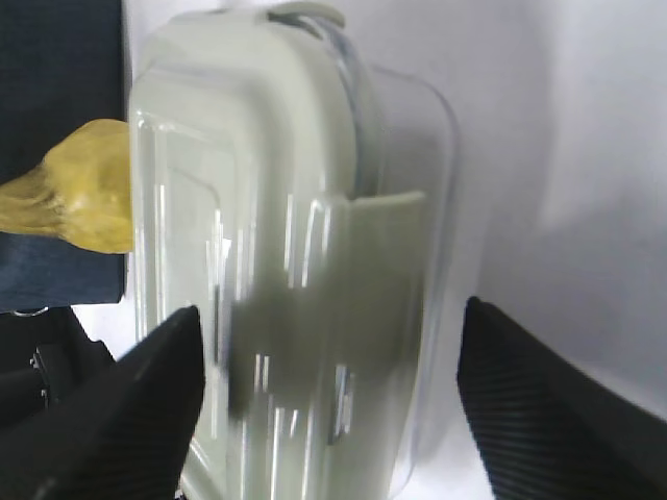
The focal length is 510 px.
### Judge whether the pear located at (82, 192) lies more than 400 millimeters away from the camera. Write 1 for yes and 0 for no.
0

### what is distance of the lunch box located at (280, 208) to the camera
94 millimeters

### Tell me the distance from the camera to pixel (117, 439).
76 millimeters

### Is pixel (299, 140) nearer the camera than pixel (93, 141), or is it the reverse?
pixel (299, 140)

### Depth-wise, which is further back, pixel (43, 148) or pixel (355, 301)?
pixel (43, 148)

